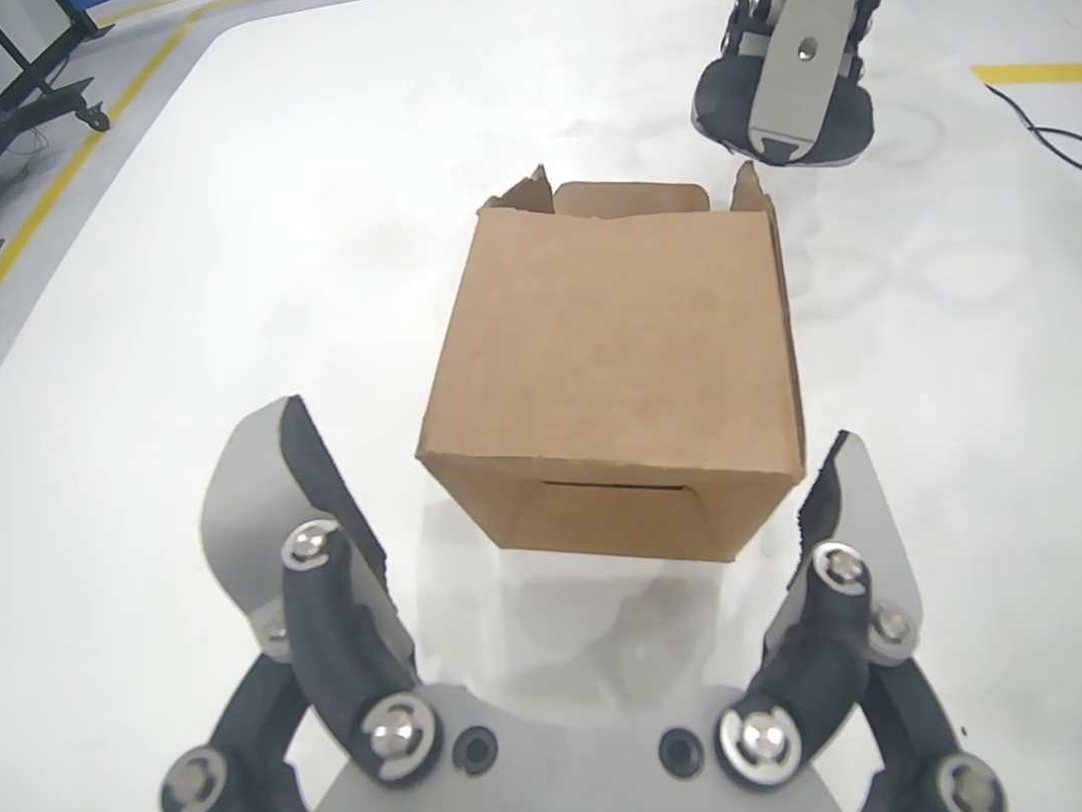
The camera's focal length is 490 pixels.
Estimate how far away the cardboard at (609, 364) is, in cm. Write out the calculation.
Physical size ≈ 8.0 cm
Edges: (438, 368), (794, 361)
Size in pixels = √((794 − 438)² + (368 − 361)²) = 356 px
Depth = focal length × physical size / size in pixels = 490 × 8.0 / 356 = 11.0 cm
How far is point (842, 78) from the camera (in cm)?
15.4
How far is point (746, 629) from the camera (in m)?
0.148
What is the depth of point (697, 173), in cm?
26.5
